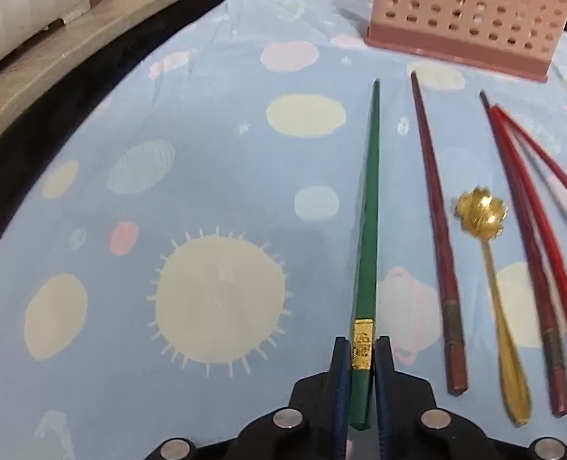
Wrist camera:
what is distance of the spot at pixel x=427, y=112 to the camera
231 mm
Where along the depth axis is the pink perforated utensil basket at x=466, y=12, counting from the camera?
248 mm
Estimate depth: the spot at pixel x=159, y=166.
218 mm
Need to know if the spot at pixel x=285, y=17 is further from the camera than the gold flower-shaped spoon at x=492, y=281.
Yes
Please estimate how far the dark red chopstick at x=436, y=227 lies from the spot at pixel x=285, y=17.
301 mm
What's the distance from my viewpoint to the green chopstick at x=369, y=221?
172 mm
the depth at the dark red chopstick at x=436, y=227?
171 mm
